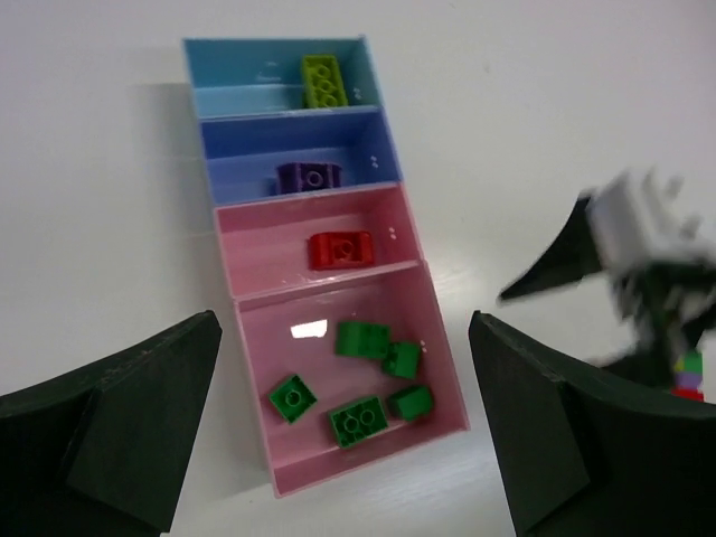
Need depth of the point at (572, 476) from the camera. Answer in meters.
roughly 0.079m
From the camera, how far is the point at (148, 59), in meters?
roughly 0.422m
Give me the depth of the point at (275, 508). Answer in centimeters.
roughly 37.6cm
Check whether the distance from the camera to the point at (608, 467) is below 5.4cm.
no
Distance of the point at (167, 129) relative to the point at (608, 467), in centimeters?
roughly 44.4cm
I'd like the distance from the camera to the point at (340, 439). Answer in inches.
roughly 15.2in
